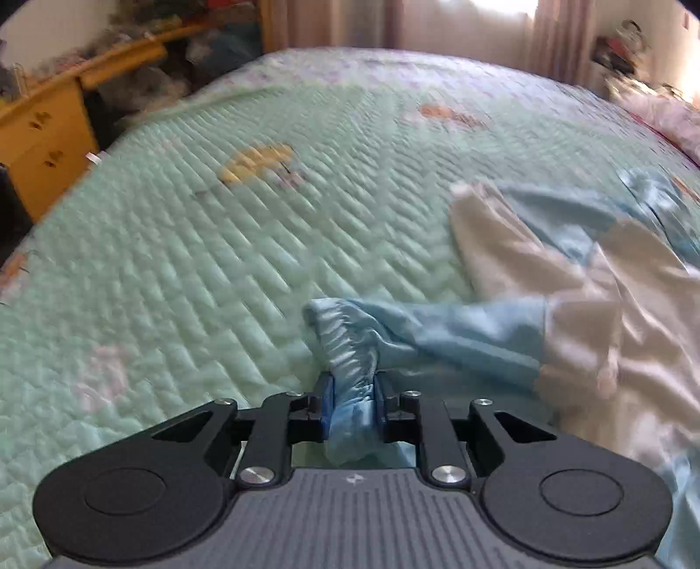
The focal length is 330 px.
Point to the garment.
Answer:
[591,307]

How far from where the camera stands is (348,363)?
0.152 meters

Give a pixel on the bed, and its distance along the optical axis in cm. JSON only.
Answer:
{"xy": [219, 263], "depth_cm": 21.9}

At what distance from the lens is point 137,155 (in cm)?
36.0

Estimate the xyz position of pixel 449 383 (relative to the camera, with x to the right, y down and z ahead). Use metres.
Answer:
(0.046, 0.039, 0.151)

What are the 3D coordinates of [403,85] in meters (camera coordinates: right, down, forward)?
(0.101, -0.450, 0.567)

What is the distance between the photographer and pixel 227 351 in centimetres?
17.3

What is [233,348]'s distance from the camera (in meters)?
0.175

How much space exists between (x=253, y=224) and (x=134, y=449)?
0.693 ft

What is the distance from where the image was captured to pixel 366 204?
10.24 inches

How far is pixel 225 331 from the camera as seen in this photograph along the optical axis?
182 millimetres

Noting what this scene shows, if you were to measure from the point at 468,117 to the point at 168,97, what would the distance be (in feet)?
5.674

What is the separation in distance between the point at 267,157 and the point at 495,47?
2.157 metres

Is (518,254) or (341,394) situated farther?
(518,254)

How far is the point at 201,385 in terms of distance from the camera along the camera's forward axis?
0.522 feet

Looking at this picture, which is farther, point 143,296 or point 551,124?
point 551,124

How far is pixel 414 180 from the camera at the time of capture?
28.6 centimetres
